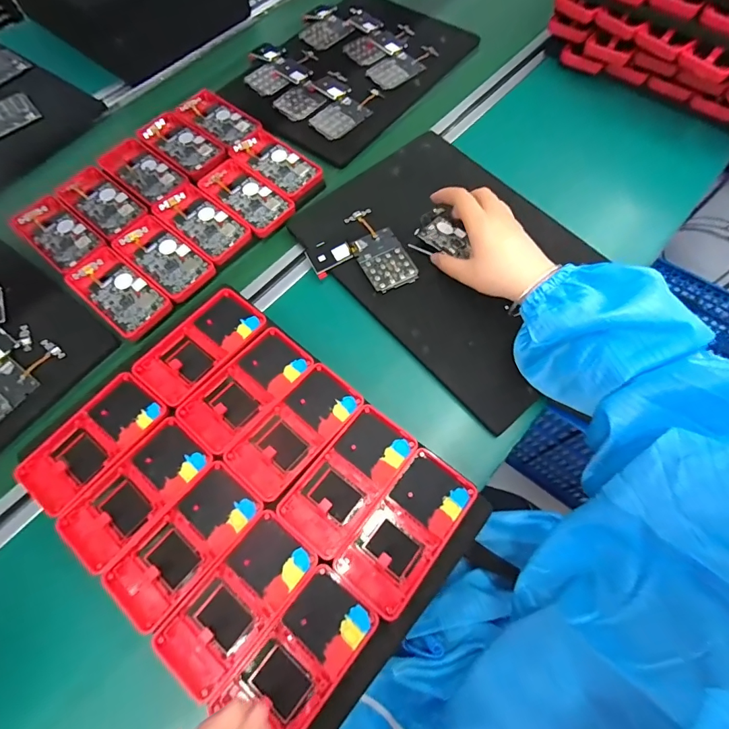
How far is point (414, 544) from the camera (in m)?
0.318
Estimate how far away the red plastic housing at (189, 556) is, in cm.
32.5
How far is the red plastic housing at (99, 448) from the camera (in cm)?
35.9
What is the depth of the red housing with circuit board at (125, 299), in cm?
46.1
